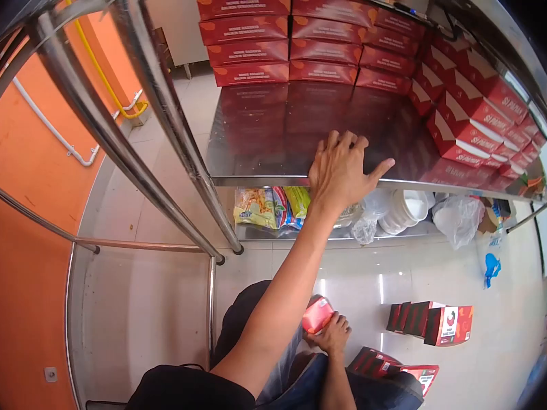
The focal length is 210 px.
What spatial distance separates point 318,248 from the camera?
0.286m

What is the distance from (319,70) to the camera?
43.1cm

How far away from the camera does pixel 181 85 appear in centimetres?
124.8

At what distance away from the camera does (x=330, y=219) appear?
0.958 feet

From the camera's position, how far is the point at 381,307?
2.317 feet

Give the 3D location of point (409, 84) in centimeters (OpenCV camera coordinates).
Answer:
(39.1, -34.3, 43.4)

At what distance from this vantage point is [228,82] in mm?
434

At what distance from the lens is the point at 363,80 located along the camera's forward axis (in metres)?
0.445

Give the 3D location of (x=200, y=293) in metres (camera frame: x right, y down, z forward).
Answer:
(-0.270, 0.330, 0.702)

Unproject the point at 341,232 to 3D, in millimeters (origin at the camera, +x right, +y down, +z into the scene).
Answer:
(234, 93, 697)

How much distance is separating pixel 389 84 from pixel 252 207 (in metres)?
0.550

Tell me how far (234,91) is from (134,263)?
2.485 feet

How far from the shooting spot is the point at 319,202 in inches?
11.84

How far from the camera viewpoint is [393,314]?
63.7 cm

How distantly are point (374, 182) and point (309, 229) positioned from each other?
0.126 m
